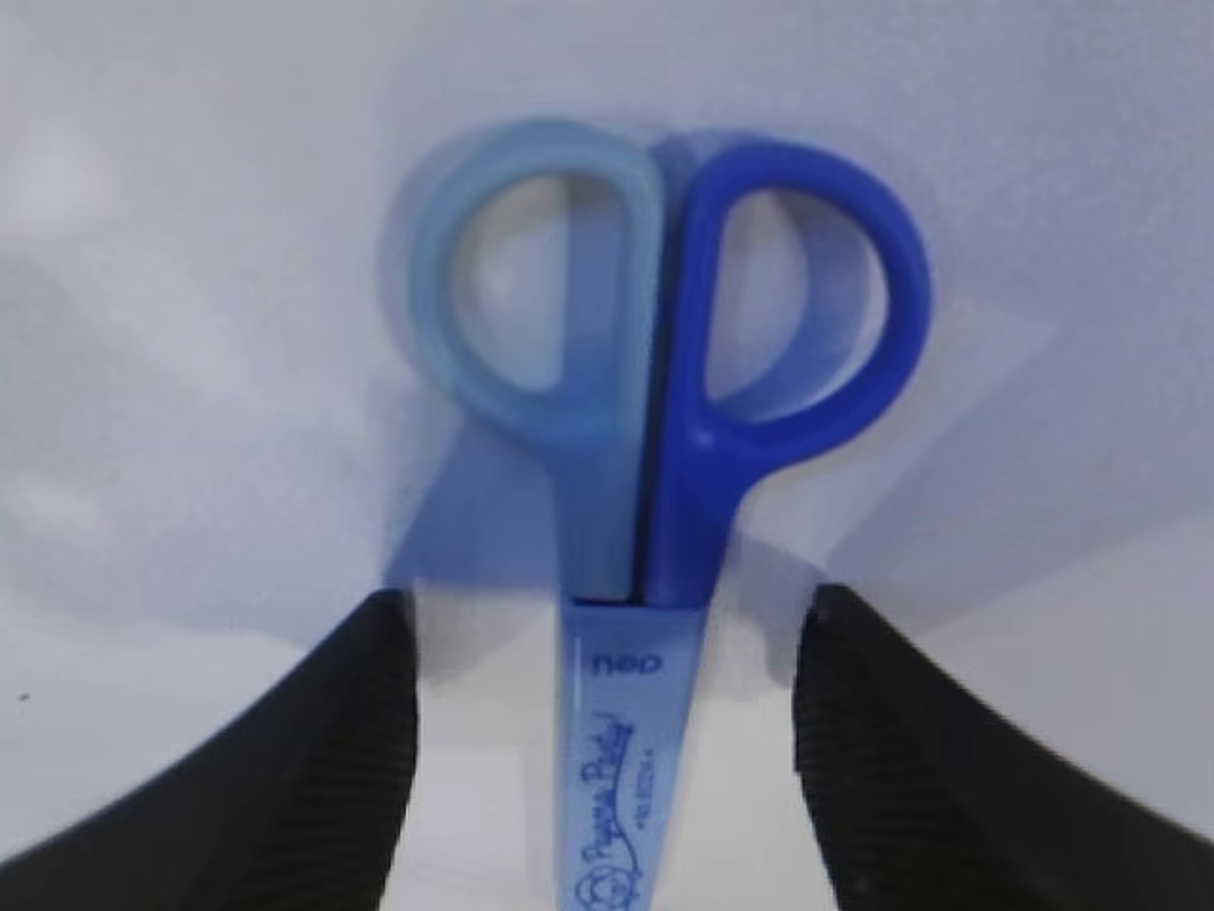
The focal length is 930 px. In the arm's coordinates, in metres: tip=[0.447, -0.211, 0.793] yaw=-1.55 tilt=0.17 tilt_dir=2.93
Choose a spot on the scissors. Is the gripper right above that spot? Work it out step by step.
Scissors: at (651, 465)
Going straight down, the gripper lands at: (602, 615)
Gap right in the picture ~ 0.006 m
Gap up in the picture ~ 0.026 m
Picture right, in the arm's axes = (cos(yaw), sin(yaw)) = (cos(-1.55), sin(-1.55)) = (0.021, -1.000)
Picture up, in the arm's axes = (-sin(yaw), cos(yaw)) = (1.000, 0.021)
Move = gap right * picture right + gap up * picture up = 0.006 * (0.021, -1.000) + 0.026 * (1.000, 0.021) = (0.026, -0.005) m
Target = tip + move = (0.447, -0.211) + (0.026, -0.005) = (0.473, -0.216) m
Distance to move = sqrt(0.026**2 + (-0.005)**2) = 0.026 m
Lined up (within 0.02 m)? 0.026 >= 0.02, so no
